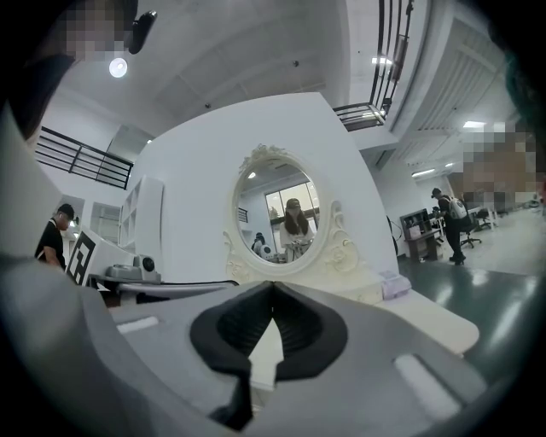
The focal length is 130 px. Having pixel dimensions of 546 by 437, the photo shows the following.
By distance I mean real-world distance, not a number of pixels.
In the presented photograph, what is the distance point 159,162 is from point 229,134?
125.5 centimetres

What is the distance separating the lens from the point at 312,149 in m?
0.64

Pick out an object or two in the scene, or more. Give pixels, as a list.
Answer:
- tabletop (426, 316)
- mirror (287, 217)

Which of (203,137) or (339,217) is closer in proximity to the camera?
(339,217)

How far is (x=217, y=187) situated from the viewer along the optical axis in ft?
2.71

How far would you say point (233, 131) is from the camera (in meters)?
0.89

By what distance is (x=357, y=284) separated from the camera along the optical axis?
0.36 metres

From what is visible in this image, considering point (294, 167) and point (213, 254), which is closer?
point (294, 167)

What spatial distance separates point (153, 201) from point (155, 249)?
0.47m

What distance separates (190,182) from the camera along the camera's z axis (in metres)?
0.96

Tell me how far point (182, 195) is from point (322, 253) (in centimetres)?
114.0

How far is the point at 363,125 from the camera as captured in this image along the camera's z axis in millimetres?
2005

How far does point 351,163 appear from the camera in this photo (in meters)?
0.57

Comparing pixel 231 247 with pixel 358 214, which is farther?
pixel 231 247

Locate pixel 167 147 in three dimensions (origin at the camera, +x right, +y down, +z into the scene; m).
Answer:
(-1.428, -0.969, 1.311)

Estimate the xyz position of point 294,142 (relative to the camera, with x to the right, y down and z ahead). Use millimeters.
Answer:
(124, -446, 685)

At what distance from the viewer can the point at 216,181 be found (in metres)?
0.84

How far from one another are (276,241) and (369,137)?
9.080 ft
